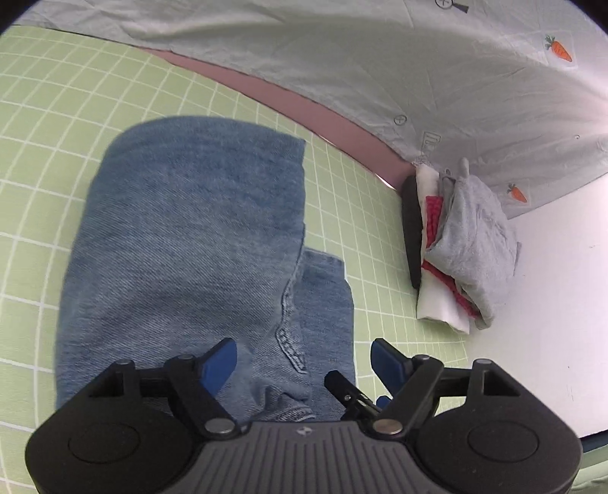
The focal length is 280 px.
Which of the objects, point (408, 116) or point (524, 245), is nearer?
point (408, 116)

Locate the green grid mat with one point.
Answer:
[53,125]

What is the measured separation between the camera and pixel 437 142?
521mm

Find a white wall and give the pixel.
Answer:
(562, 285)

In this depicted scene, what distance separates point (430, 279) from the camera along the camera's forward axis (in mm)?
498

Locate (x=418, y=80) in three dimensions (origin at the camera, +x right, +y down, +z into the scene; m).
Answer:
(0.201, -0.347, 0.381)

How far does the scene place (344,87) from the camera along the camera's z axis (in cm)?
40.3

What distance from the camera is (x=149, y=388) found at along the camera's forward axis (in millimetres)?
81

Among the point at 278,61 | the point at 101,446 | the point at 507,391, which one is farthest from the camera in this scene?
the point at 278,61

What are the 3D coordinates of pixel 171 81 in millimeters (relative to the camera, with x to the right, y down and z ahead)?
(-174, -257, 277)

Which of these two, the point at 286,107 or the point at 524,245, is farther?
the point at 524,245

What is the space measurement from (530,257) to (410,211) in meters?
0.373

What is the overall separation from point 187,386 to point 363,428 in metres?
0.053

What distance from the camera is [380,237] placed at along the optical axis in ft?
1.650

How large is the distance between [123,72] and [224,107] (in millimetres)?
154

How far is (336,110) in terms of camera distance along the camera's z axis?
44.2 cm

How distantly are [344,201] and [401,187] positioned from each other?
266 mm

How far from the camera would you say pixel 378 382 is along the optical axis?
1.211 ft

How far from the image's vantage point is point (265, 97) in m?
0.385
